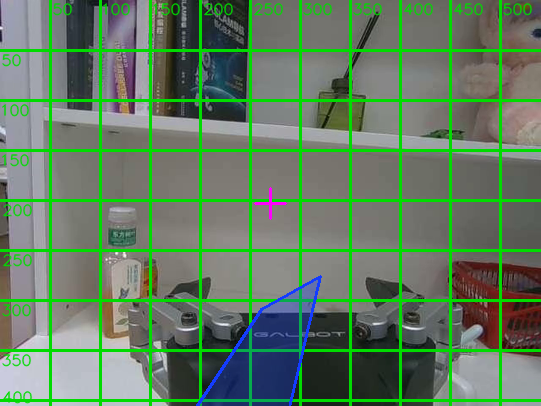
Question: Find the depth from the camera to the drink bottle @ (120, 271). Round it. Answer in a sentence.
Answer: The drink bottle @ (120, 271) sits about 50 centimetres away.

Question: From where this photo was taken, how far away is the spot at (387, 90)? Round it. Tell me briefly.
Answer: 67 centimetres or so.

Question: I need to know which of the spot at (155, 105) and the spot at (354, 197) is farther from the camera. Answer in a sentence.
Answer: That would be the spot at (354, 197).

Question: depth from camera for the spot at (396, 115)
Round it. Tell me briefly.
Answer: About 68 centimetres from the camera.

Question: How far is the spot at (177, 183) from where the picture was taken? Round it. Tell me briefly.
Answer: About 71 centimetres from the camera.

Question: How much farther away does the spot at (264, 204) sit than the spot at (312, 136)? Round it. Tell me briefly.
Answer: Approximately 26 centimetres.

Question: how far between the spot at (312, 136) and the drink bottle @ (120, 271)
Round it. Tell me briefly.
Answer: Straight line: 35 centimetres.

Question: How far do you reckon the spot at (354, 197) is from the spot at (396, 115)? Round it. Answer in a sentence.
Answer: That's roughly 19 centimetres.

